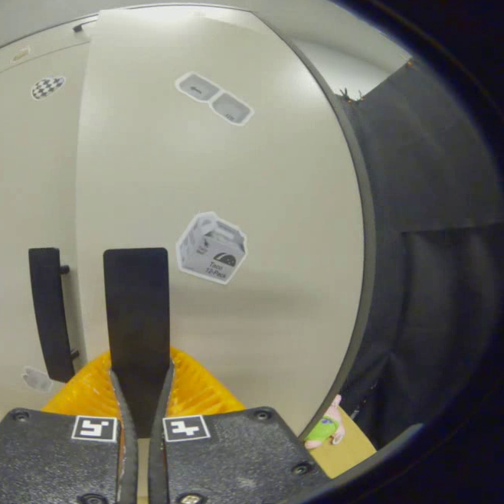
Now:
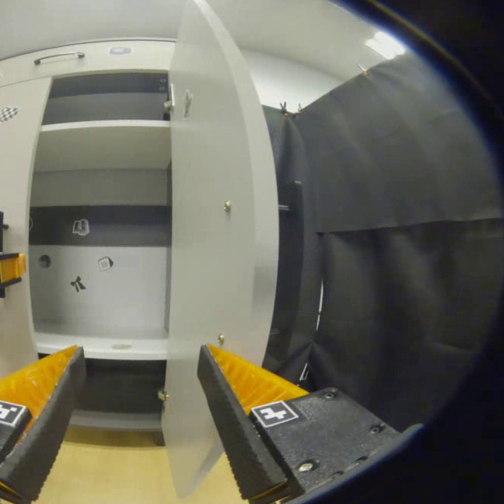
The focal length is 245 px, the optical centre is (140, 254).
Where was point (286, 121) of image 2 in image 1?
[352, 108]
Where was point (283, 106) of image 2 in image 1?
[344, 93]
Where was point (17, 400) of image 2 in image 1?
on the gripper
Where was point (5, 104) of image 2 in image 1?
[42, 76]
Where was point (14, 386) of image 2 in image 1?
on the gripper
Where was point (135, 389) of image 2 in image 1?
hidden
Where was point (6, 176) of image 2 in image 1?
[59, 180]
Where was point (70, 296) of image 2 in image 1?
hidden
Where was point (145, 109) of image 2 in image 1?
hidden
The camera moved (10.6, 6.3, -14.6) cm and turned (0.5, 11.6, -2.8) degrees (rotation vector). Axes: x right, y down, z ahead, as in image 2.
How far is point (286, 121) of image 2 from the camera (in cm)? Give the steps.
Match in image 1: (352, 108)
Lens distortion: too large to triangulate
Depth by eye: about 87.2 cm
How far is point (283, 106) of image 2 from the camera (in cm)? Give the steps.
Match in image 1: (344, 93)
Lens distortion: too large to triangulate
Depth by eye: about 86.9 cm
